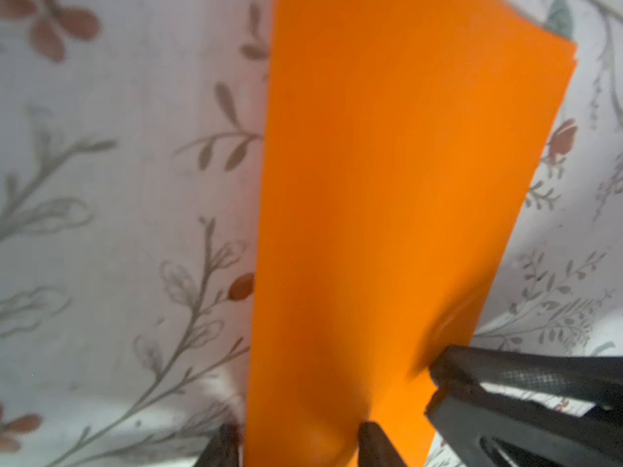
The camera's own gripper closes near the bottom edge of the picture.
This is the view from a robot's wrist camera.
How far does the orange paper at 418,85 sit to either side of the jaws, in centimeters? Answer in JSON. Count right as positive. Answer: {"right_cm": 2.7}
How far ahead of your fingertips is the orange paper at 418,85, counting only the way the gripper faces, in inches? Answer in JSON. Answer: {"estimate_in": 0.7}
